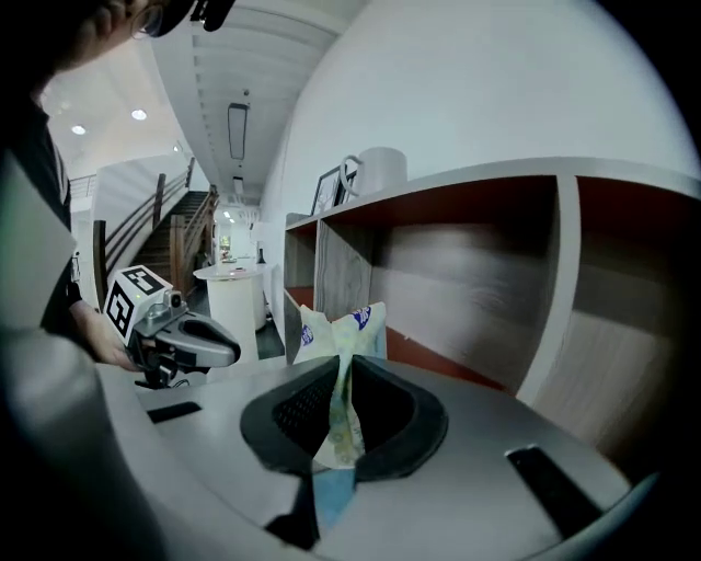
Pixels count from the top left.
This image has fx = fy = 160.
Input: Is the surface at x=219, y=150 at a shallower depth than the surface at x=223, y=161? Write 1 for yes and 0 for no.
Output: 1
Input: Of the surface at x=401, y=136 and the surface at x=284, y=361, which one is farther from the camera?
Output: the surface at x=284, y=361
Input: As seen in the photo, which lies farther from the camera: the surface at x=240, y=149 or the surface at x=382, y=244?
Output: the surface at x=240, y=149
